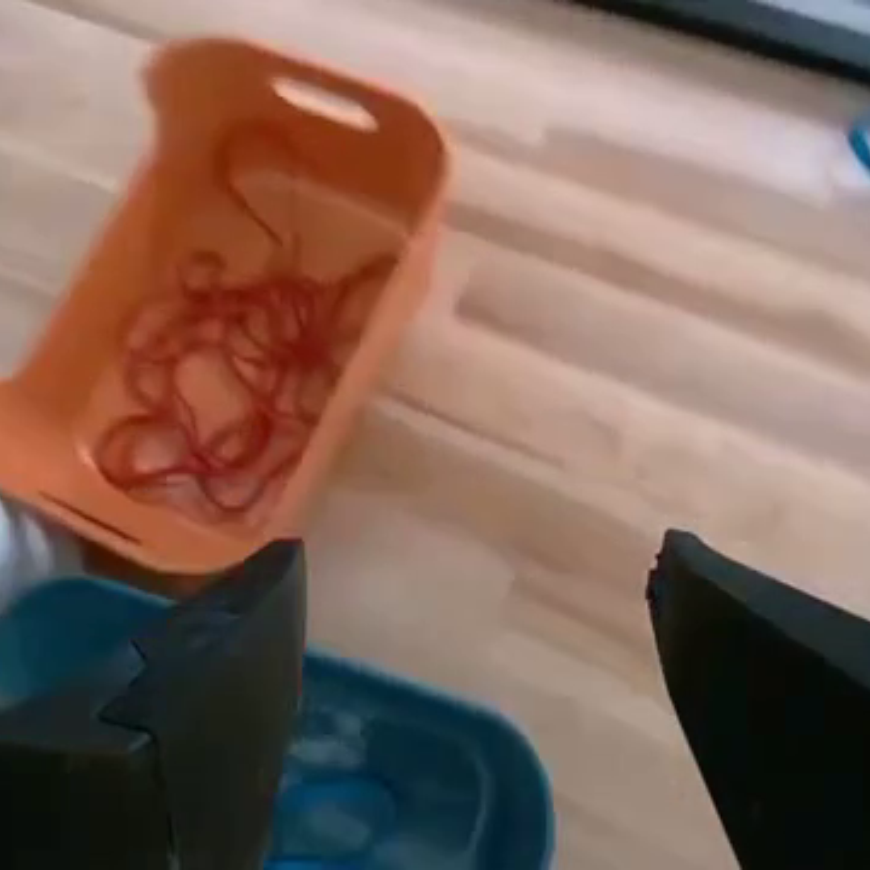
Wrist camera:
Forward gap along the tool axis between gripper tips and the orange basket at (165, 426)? 251 millimeters
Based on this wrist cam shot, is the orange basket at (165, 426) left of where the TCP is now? Yes
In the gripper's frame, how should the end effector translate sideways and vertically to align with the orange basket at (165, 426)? Left: 129 millimeters, then down: 70 millimeters
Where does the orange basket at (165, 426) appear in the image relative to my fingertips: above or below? Above
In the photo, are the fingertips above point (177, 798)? Yes
